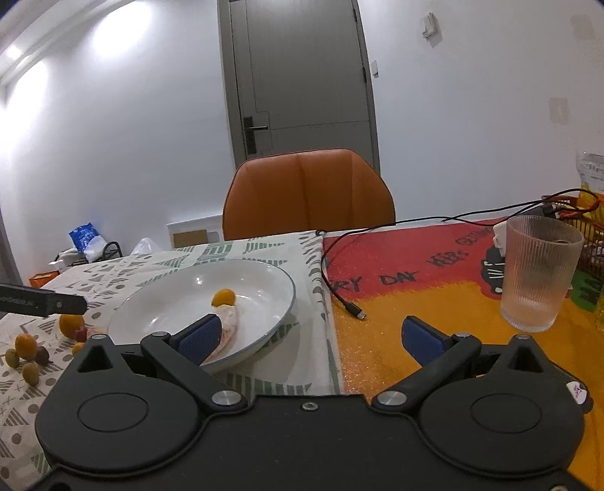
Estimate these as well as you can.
distance from camera to the point at (388, 161) = 5.1 feet
depth of the point at (175, 102) = 4.8 feet
d(the point at (175, 102), the point at (480, 165)) = 5.6 feet
true distance the point at (170, 237) to the point at (498, 57) = 6.4 feet
nearest pick (the point at (170, 237), the point at (480, 165)) = the point at (480, 165)
farther one between the point at (164, 351) and the point at (498, 57) = the point at (498, 57)
the point at (102, 259) camera range = 5.2 feet
true distance the point at (102, 259) to the point at (388, 161) = 6.6 feet
